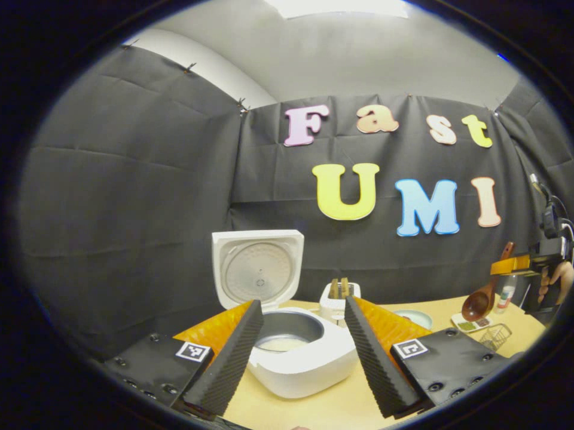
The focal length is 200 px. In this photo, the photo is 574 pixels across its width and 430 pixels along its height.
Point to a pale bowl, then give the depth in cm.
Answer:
(414, 317), 53.9 cm

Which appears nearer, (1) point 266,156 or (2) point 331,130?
(2) point 331,130

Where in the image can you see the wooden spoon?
[479, 303]

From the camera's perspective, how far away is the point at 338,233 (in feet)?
3.054

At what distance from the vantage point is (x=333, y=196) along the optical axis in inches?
37.31

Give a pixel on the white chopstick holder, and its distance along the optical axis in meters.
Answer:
(338, 301), 0.537 meters

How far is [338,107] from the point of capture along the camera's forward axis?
3.334 feet

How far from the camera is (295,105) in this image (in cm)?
114.1

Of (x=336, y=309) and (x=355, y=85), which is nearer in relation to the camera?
(x=336, y=309)

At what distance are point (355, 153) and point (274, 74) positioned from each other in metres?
2.656

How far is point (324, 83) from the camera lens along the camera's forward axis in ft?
7.577

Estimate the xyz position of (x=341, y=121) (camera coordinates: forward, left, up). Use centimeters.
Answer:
(99.8, -31.9, 65.0)

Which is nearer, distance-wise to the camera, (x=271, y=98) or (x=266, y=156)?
(x=266, y=156)

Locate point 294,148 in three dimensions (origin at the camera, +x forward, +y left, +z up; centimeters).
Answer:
(109.3, -4.1, 46.0)

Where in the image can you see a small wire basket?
[494,335]

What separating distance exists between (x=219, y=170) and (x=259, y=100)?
2296 millimetres

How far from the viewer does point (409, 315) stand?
0.560 metres

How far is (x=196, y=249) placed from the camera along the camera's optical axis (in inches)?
36.21

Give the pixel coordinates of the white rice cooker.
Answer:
(304, 366)

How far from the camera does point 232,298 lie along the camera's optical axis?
458mm

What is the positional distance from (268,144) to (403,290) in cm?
126.2

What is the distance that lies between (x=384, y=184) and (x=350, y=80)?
251.3cm
